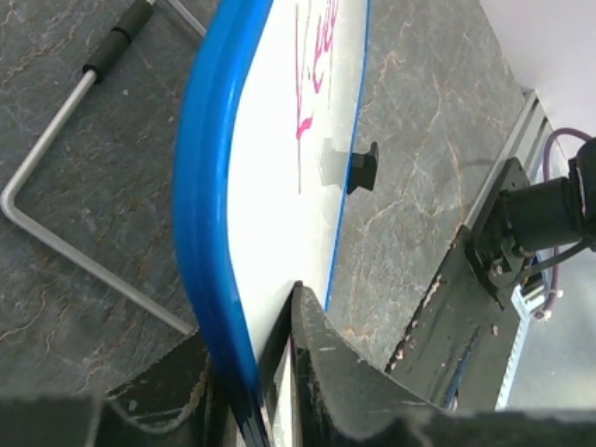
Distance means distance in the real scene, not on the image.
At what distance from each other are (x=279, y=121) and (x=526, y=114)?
2.343 ft

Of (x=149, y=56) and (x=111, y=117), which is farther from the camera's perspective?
(x=149, y=56)

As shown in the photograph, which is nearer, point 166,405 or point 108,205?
point 166,405

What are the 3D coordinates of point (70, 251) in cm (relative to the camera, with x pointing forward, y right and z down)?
(21.1, -8.9, 1.1)

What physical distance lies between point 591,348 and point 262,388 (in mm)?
683

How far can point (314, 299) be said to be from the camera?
137 mm

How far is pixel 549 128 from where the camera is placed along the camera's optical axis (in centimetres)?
78.1

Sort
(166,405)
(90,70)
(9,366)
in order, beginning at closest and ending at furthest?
1. (166,405)
2. (9,366)
3. (90,70)

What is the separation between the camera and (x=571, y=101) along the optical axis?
0.739 meters

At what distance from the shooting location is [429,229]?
1.462ft

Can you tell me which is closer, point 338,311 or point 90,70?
point 90,70

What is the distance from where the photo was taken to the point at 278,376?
120mm

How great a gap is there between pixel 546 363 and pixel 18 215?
1.682 feet

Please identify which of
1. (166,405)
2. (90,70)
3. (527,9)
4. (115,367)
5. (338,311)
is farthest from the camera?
(527,9)

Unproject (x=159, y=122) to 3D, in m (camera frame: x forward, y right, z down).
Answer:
(0.263, -0.067, -0.049)

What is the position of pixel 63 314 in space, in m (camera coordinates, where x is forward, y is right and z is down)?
(0.203, -0.089, 0.035)

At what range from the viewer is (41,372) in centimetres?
19.2

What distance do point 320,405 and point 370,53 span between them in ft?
1.340

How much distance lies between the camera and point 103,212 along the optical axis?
0.746ft

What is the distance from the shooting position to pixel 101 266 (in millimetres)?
220

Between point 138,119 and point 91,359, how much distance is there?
111mm

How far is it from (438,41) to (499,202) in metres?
0.174

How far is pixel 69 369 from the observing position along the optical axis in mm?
199
